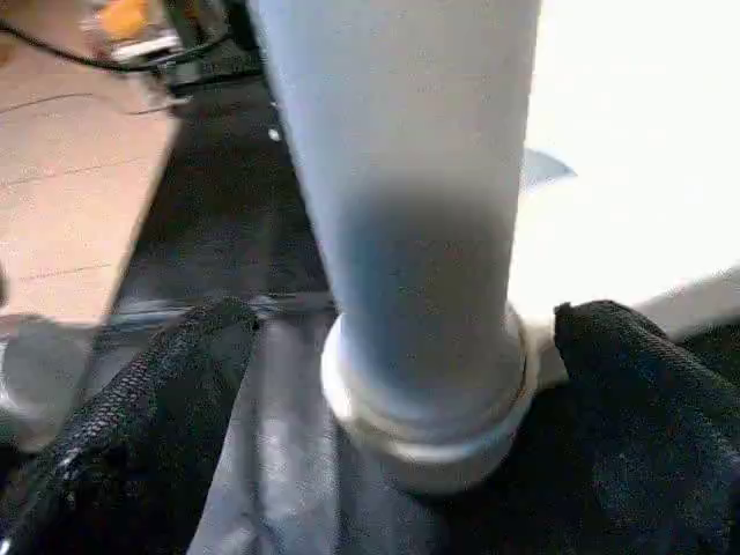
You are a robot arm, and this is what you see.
please estimate depth for point (315,386)
Reply in plain English. Measured from the camera, point (315,386) is 22.0 centimetres away.
